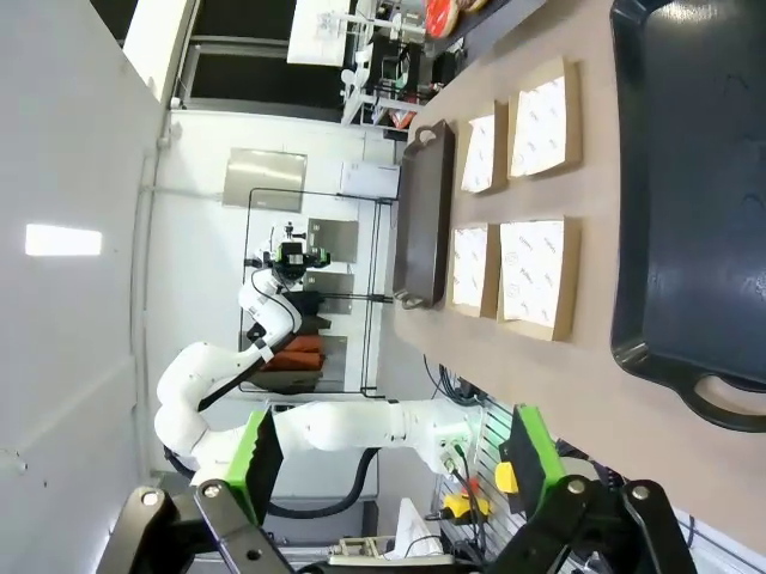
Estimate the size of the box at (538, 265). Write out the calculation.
True size ~ 14.5 cm
Opposite edges: (535, 337), (541, 220)
Size in pixels = sqrt((541 - 535)**2 + (337 - 220)**2) = 117 px
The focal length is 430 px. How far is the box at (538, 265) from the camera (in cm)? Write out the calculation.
Distance = focal length * true size / size in pixels = 430 * 14.5 / 117 = 53.3 cm
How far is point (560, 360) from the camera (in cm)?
48.8
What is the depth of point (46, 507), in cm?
165.9
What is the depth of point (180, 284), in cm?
389.9
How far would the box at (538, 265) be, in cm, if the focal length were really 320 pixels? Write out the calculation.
Distance = focal length * true size / size in pixels = 320 * 14.5 / 117 = 39.7 cm
